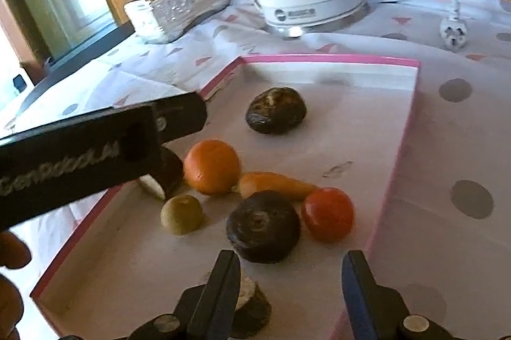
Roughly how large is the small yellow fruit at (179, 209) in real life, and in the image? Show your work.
Real size: about 2.5 cm
Opposite edges: (173, 197), (190, 231)
Apparent size = sqrt((190 - 173)^2 + (231 - 197)^2) = 38 px
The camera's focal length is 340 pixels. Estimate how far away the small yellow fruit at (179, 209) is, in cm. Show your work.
Distance = focal length * real size / apparent size = 340 * 2.5 / 38 = 22.4 cm
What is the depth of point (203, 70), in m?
0.41
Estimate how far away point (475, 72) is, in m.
0.27
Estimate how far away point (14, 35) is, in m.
1.72
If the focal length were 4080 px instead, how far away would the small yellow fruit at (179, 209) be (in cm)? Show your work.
Distance = focal length * real size / apparent size = 4080 * 2.5 / 38 = 268.4 cm
